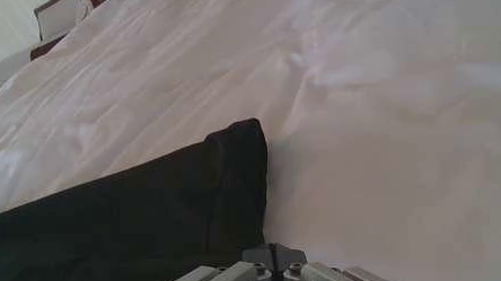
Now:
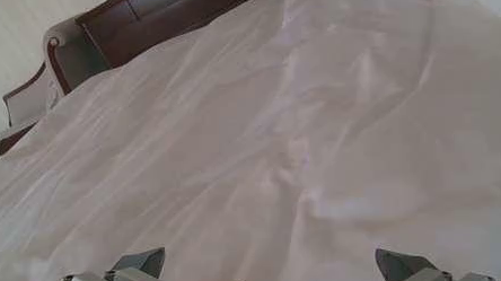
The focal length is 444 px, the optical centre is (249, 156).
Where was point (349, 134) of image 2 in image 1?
[352, 24]
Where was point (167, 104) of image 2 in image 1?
[197, 8]
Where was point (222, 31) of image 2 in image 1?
out of view
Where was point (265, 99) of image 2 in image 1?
[286, 2]
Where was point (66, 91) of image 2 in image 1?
[95, 5]
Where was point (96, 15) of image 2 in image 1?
out of view
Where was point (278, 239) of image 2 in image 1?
[283, 101]
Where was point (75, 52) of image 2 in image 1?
out of view
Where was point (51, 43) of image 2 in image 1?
out of view
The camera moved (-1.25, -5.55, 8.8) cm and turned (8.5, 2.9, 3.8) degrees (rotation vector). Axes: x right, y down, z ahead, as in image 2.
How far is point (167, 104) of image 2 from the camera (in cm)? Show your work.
Same point in image 1: (197, 8)
Lens distortion: small
Corrected for the turn = (197, 8) rotated by (-8.5, -2.9, -3.8) degrees = (169, 82)
Parallax in y = 82 - 104 = -22 px
Pixels from centre = 82 - 156 = -74 px
Depth = (focal length * move down - pixels from centre * move ahead) / parallax = (444 * (-5.55) - (-74) * 8.8) / (-22) = (-2464.2 - (-651.2)) / (-22) = -1813 / (-22) = 82.4 cm
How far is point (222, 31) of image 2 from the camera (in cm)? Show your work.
Same point in image 1: out of view, so can't triangulate
Estimated depth ~ 119.4 cm
